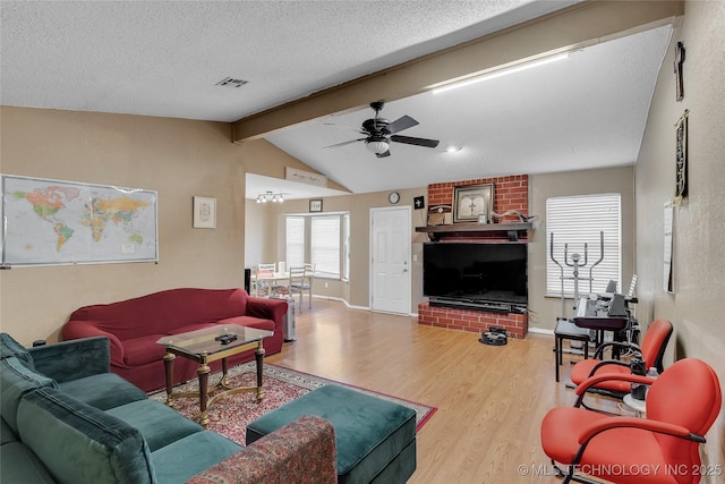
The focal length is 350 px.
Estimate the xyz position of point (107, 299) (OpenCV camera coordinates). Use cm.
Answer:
(-258, 58, 357)

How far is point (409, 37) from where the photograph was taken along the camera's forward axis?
243 centimetres

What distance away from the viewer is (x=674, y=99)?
2.18m

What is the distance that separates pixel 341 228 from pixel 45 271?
5274mm

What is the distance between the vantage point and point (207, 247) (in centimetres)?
443

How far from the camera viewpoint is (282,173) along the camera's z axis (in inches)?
214

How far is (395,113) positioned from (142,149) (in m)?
2.79

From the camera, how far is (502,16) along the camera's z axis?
2262mm

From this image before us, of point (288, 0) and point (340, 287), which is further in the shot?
point (340, 287)

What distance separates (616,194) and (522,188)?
1166mm

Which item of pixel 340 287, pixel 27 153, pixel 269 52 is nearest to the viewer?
pixel 269 52

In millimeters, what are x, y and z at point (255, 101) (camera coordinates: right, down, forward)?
(-1105, -1450, 3646)

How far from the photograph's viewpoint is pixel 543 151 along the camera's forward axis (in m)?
4.49

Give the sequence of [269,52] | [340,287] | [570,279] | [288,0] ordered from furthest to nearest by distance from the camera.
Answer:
[340,287] → [570,279] → [269,52] → [288,0]

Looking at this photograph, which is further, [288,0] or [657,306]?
[657,306]

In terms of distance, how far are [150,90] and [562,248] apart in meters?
5.33

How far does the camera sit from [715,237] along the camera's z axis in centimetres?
138

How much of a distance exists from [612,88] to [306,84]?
272cm

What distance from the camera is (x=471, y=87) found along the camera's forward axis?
11.0 feet

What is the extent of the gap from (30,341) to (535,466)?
411 centimetres

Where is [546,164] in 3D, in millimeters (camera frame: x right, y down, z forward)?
(2549, -1066, 4891)

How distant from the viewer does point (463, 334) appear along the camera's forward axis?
5.26 metres

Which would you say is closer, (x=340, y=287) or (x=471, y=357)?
(x=471, y=357)
